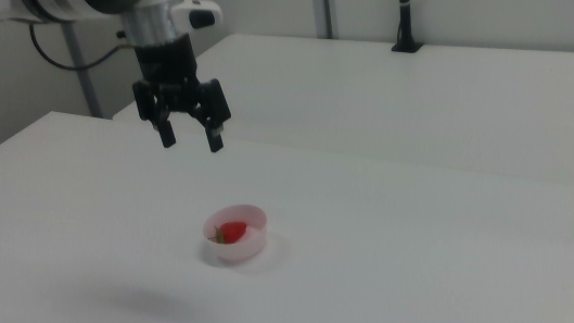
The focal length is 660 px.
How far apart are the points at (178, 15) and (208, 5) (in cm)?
4.4
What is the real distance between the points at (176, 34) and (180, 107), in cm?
10.9
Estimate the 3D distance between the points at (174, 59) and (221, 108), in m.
0.092
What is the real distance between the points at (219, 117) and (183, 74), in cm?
7.5
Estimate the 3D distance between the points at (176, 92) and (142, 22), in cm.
11.0
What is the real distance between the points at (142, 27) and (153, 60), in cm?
4.6
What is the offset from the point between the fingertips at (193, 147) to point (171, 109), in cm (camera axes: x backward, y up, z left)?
3.4, 5.2, 2.5
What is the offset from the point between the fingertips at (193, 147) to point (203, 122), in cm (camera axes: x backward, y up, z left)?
5.5, 3.2, -2.3
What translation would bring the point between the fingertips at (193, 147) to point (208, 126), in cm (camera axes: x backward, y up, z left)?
5.6, 2.6, -3.1
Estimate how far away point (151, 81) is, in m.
0.892
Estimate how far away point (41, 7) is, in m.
0.778
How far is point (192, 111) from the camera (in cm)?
91.1
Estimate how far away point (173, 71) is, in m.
0.881
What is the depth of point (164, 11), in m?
0.843
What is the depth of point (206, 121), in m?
0.913
